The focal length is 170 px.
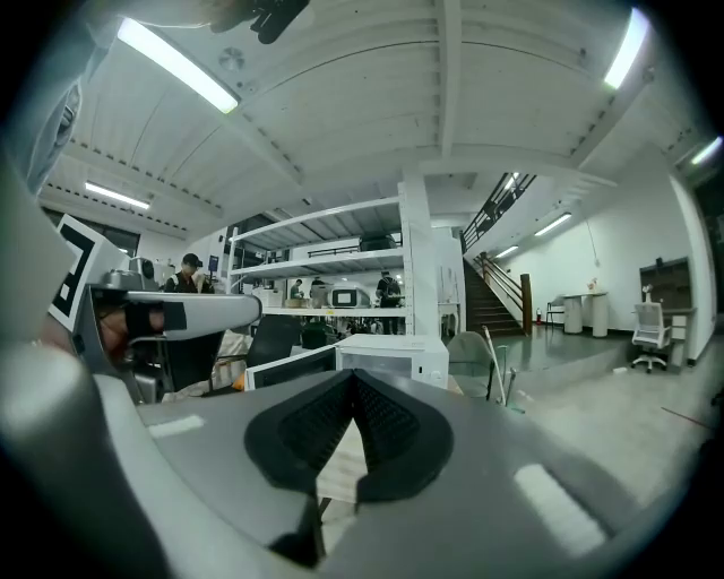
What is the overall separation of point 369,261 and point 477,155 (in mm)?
1829

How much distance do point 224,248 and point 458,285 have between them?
649.9 cm

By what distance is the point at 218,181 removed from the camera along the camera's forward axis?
1.899 m

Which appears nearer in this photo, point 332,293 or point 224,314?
point 224,314

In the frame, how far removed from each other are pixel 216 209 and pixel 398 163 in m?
3.307

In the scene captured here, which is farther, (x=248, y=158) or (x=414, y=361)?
(x=248, y=158)

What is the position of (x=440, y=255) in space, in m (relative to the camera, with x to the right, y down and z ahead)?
(1.754, -0.691, 3.483)

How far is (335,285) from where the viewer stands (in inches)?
57.86

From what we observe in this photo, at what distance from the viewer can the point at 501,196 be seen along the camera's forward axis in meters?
3.434

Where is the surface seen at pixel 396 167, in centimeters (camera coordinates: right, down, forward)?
(42.5, -138.3, 173.3)

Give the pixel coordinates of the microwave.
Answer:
[389, 360]

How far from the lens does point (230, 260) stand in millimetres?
1714

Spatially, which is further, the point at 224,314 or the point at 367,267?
the point at 367,267

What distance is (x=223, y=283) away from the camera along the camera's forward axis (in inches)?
163.56

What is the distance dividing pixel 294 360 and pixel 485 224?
6195mm

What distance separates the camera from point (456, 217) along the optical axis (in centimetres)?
609.4

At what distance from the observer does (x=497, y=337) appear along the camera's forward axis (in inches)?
123.94

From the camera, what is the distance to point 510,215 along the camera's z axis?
2.863 m
